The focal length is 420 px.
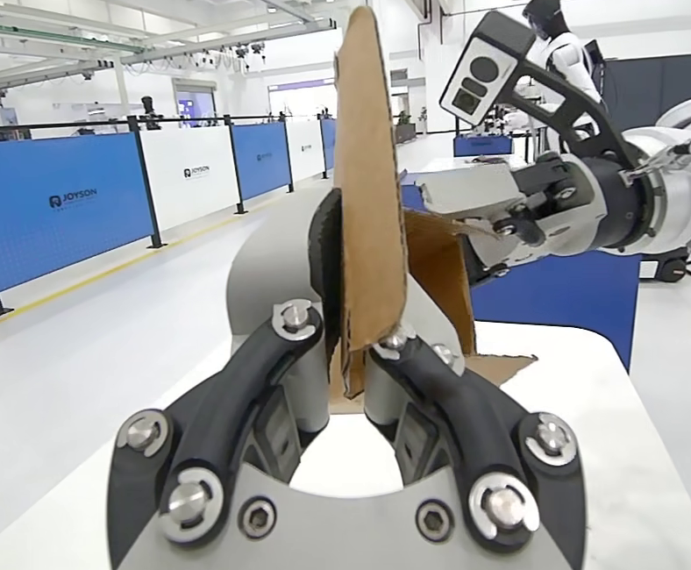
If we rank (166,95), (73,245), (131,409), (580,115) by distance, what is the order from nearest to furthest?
(580,115)
(131,409)
(73,245)
(166,95)

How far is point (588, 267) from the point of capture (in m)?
1.02

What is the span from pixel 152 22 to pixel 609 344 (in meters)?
7.30

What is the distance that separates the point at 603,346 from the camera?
60.8cm

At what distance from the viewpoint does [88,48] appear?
5.29m

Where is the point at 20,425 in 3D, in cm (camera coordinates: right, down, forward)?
(-119.6, 52.1, 155.5)

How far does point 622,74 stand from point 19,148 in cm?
620.0

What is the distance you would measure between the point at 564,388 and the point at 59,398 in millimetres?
1868

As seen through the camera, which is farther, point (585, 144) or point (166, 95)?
point (166, 95)

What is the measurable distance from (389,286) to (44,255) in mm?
3387

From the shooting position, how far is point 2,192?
2.48 m

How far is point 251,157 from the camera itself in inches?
194.27

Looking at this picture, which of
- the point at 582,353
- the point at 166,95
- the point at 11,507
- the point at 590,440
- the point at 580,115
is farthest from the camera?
the point at 166,95

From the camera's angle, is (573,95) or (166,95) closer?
(573,95)

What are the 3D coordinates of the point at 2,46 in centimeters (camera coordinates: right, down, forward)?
(-446.7, -304.8, 482.1)

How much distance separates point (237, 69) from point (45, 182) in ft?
13.79

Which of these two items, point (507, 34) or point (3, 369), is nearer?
point (507, 34)

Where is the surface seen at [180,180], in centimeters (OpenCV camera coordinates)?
(-160.5, -100.5, 394.8)

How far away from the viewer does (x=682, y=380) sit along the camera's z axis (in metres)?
1.51

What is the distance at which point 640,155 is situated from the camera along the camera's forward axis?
9.12 inches

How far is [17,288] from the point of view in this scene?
2.83 m

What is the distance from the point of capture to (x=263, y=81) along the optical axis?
20.031 feet

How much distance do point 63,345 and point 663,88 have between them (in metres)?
6.45
